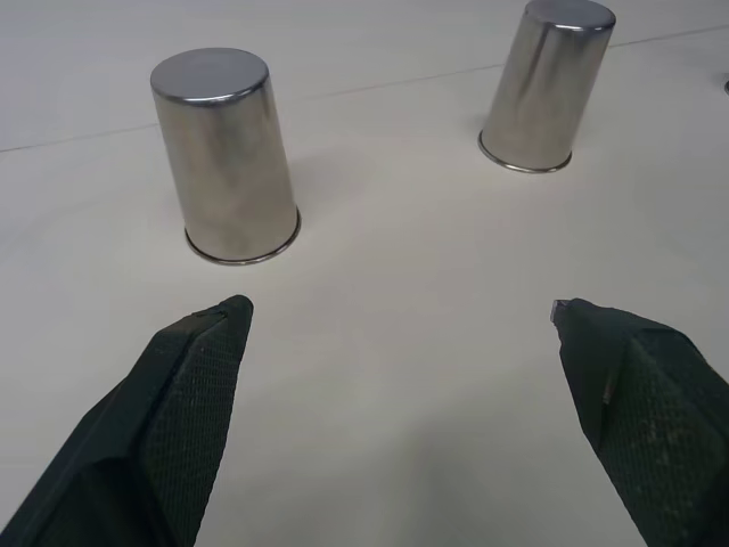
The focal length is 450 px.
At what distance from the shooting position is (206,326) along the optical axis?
8.0cm

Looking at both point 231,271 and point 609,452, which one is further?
point 231,271

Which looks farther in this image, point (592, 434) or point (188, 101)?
point (188, 101)

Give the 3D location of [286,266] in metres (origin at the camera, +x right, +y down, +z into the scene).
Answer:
(-0.035, -0.004, 0.205)

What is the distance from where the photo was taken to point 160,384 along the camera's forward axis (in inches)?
2.55

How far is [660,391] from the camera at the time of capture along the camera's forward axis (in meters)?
0.066

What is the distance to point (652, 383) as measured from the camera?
68mm

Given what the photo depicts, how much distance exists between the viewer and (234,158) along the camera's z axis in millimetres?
175

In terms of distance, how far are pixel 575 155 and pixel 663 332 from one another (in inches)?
8.93

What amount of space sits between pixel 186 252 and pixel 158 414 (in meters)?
0.159

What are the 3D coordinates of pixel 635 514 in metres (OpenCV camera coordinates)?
(0.044, 0.039, 0.072)

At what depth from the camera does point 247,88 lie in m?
0.163

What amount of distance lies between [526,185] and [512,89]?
0.175 feet

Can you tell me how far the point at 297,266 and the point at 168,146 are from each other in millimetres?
72

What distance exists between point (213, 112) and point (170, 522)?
5.42 inches

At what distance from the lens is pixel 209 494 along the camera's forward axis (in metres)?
0.078

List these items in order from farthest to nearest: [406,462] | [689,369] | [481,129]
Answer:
[481,129] → [406,462] → [689,369]

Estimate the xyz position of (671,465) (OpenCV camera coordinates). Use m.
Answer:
(0.044, 0.027, 0.064)

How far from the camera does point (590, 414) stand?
3.29 inches

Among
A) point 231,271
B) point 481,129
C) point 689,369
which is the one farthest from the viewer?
point 481,129

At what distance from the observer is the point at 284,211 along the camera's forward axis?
205 millimetres

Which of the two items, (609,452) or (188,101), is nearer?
(609,452)

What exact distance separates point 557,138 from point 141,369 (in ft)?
0.828
